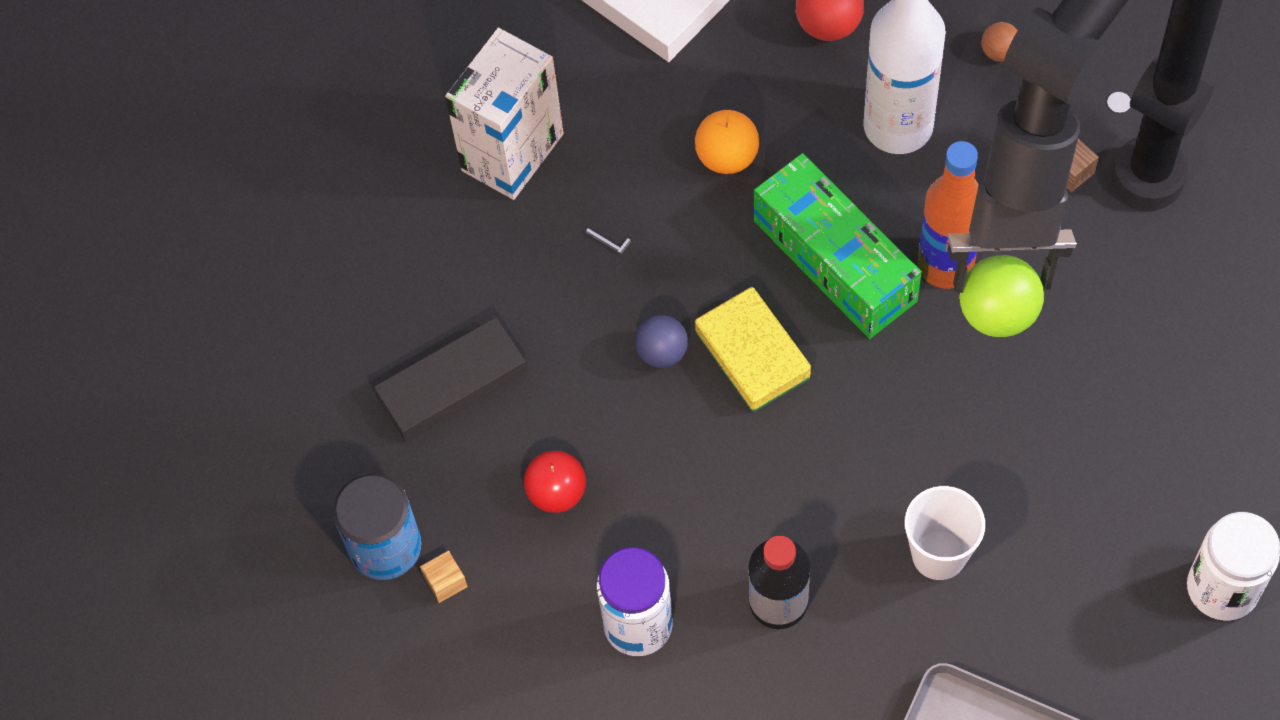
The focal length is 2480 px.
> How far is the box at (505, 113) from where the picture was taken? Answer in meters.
Roughly 2.54 m
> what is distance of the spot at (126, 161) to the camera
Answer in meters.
Roughly 2.72 m
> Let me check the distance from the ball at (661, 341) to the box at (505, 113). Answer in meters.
Roughly 0.28 m
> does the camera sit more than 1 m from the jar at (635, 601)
Yes
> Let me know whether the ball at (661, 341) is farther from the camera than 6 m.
No
